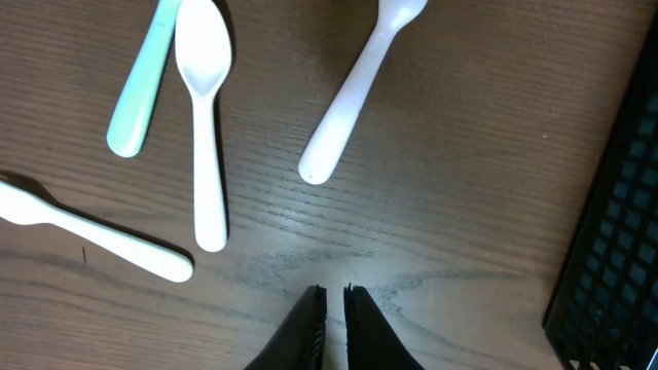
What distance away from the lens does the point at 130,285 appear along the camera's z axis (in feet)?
0.825

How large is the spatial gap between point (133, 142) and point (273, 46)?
10.8cm

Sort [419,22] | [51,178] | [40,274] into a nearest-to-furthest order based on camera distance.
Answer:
[419,22] → [51,178] → [40,274]

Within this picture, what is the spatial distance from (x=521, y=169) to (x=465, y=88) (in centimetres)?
6.5

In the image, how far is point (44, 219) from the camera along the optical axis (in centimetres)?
23.0

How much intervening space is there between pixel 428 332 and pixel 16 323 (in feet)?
1.074

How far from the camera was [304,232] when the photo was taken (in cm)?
23.3

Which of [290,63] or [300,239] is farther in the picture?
[300,239]

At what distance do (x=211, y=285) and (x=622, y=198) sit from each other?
27.4 cm

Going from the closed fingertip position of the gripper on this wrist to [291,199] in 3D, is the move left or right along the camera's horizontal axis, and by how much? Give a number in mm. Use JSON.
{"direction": "left", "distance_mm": 26}

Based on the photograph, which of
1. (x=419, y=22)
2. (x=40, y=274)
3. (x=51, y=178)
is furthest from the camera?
(x=40, y=274)

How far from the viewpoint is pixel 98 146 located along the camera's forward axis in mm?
219

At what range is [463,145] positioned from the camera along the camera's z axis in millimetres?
211

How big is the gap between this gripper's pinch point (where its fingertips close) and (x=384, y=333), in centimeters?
3.2

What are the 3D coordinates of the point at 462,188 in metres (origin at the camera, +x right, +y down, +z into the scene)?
(0.086, 0.002, 0.220)

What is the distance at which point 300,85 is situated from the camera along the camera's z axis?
8.01 inches

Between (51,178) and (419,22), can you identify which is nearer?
(419,22)

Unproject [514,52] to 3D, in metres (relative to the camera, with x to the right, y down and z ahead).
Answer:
(0.107, -0.078, 0.193)

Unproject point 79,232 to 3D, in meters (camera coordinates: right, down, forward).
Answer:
(-0.179, 0.033, 0.234)

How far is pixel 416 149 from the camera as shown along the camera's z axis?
21.3 cm

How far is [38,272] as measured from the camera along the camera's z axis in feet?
0.824

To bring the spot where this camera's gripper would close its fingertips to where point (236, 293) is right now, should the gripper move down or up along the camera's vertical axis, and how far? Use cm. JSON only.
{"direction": "down", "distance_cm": 4.7}

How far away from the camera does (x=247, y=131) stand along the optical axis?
21.3 centimetres

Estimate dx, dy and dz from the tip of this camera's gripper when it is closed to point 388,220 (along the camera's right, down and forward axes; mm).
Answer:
(39, -10, 133)

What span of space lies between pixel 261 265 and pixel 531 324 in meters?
0.207

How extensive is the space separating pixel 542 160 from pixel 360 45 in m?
0.136
